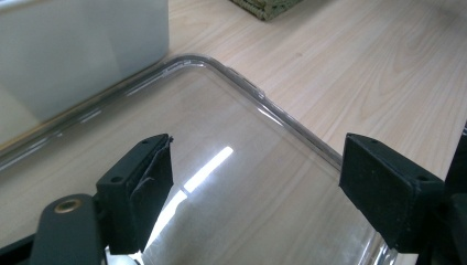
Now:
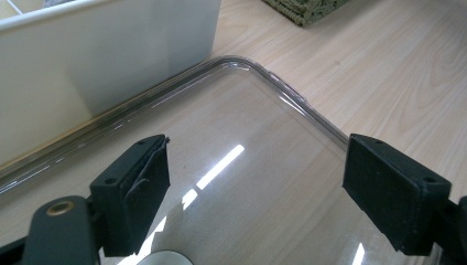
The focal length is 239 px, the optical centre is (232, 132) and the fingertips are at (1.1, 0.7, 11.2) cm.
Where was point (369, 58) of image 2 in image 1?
[332, 48]
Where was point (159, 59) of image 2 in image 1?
[104, 61]
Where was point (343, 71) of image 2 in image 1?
[305, 62]
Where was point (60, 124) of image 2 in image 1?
[3, 131]
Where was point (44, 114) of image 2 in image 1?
out of view
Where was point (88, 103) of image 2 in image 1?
[32, 109]
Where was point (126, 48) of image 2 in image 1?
[62, 50]
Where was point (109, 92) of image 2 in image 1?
[55, 96]
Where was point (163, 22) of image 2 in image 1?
[101, 23]
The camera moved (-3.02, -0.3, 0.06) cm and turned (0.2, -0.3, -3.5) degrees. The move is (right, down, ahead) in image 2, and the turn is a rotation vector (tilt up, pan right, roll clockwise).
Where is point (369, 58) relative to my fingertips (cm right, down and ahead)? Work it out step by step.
Same point in image 1: (332, 48)
Lens distortion: small
Corrected for the turn = (332, 48) rotated by (-0.2, 0.3, 3.5) degrees = (338, 55)
Disparity in x = 338 - 369 = -31 px
Pixels from centre = 338 - 232 = 106 px
Depth = (focal length * move right - pixels from centre * move ahead) / disparity = (239 * (-3.02) - 106 * 0.06) / (-31) = (-721.78 - 6.36) / (-31) = -728.14 / (-31) = 23.5 cm
Right of the camera = (x - centre x) * depth / focal length = (369 - 232) * 23.5 / 239 = 13.5 cm
Down from the camera = (y - centre y) * depth / focal length = (58 - 132) * 23.5 / 239 = -7.3 cm
Offset = (right, down, depth) - fingertips = (13.5, -7.3, 23.5) - (1.1, 0.7, 11.2) = (12.4, -8.0, 12.3) cm
Between the fingers? no
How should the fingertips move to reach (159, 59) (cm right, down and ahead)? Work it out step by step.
Same point in image 1: (104, 61)
Lens distortion: small
Corrected for the turn = (104, 61) rotated by (-0.2, 0.3, 3.5) degrees = (110, 54)
Disparity in x = 110 - 159 = -49 px
Pixels from centre = 110 - 232 = -122 px
Depth = (focal length * move right - pixels from centre * move ahead) / disparity = (239 * (-3.02) - (-122) * 0.06) / (-49) = (-721.78 - (-7.32)) / (-49) = -714.46 / (-49) = 14.6 cm
Right of the camera = (x - centre x) * depth / focal length = (159 - 232) * 14.6 / 239 = -4.5 cm
Down from the camera = (y - centre y) * depth / focal length = (59 - 132) * 14.6 / 239 = -4.5 cm
Offset = (right, down, depth) - fingertips = (-4.5, -4.5, 14.6) - (1.1, 0.7, 11.2) = (-5.6, -5.2, 3.4) cm
Between the fingers? no
